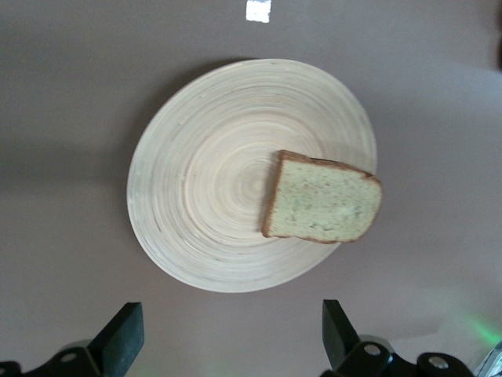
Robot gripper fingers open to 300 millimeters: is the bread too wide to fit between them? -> No.
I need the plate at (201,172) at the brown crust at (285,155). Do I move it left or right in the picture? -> Right.
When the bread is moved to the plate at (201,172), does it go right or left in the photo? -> Left.
